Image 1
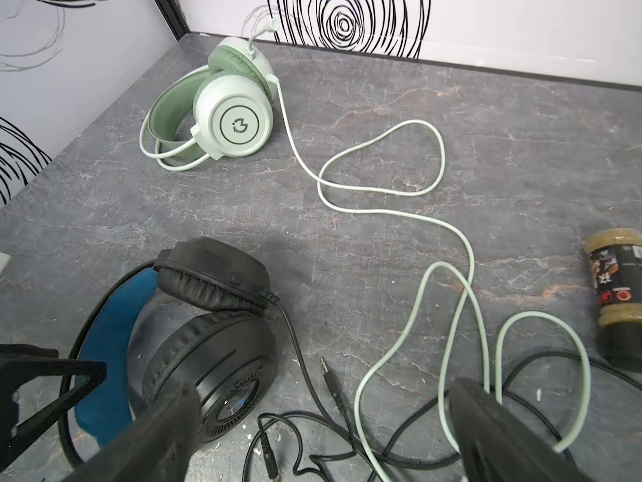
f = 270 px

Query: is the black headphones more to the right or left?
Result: left
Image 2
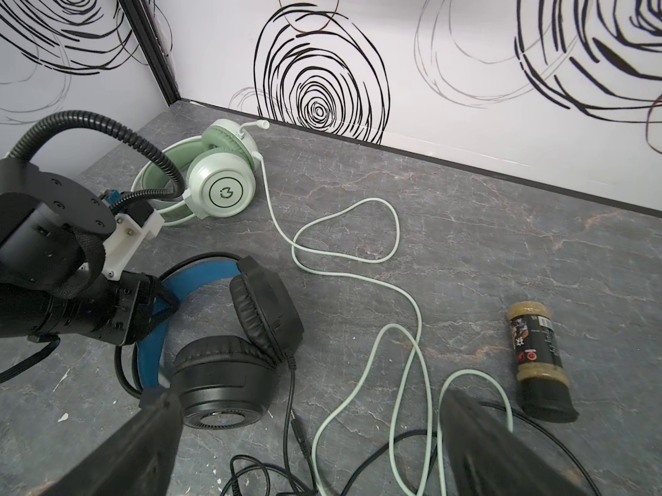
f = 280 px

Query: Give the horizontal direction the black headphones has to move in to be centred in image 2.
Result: right
